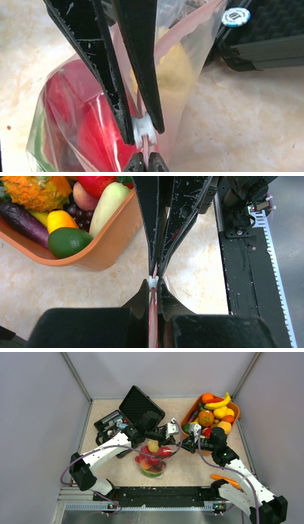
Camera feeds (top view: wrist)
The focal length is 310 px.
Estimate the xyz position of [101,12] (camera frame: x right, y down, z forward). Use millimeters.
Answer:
(-17, -24, 106)

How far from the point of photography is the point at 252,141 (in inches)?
15.39

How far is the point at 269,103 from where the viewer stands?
1.385 feet

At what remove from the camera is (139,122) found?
0.439ft

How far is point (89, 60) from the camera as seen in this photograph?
0.112 m

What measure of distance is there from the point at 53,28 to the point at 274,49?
35.2 cm

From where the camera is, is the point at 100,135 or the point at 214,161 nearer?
the point at 100,135

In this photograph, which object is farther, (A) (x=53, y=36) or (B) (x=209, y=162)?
(A) (x=53, y=36)

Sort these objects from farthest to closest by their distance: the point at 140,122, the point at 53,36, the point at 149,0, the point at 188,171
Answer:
the point at 53,36, the point at 188,171, the point at 140,122, the point at 149,0

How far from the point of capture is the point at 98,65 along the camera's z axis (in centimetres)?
11.3

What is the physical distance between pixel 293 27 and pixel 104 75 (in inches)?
13.20

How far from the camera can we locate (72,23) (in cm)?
10.2

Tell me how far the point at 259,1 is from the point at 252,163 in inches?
9.34

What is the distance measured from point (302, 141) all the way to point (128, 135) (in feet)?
1.086

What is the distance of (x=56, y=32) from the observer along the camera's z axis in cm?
51.8

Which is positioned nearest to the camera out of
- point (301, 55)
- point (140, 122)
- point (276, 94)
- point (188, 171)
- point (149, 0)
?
point (149, 0)

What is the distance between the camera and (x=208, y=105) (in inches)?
16.71

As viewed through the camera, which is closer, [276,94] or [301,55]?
[301,55]

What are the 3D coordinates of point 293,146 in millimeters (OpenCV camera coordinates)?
(181, 76, 384)

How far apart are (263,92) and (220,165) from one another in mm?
128

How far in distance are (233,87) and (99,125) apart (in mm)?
279

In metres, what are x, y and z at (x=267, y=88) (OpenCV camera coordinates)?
(0.164, 0.005, 0.436)

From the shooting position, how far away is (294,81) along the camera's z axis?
442 mm
